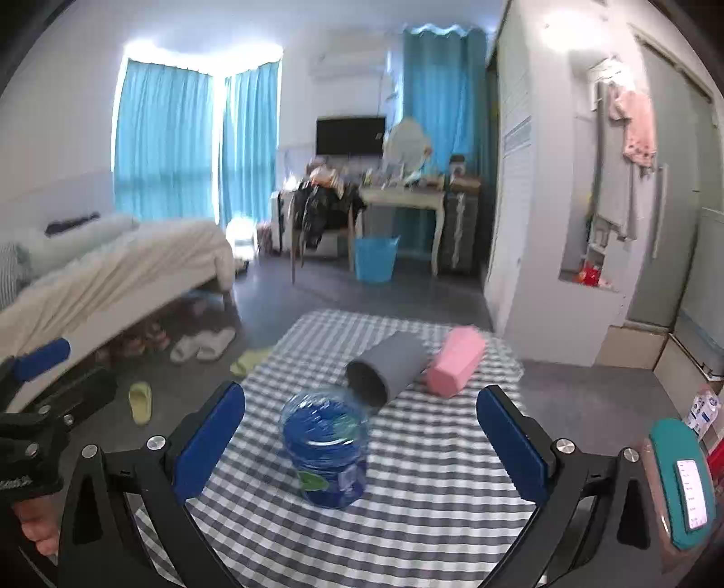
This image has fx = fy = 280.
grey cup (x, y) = <389, 367>
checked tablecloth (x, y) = <430, 502>
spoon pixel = Can't see any spoon.
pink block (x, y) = <455, 362>
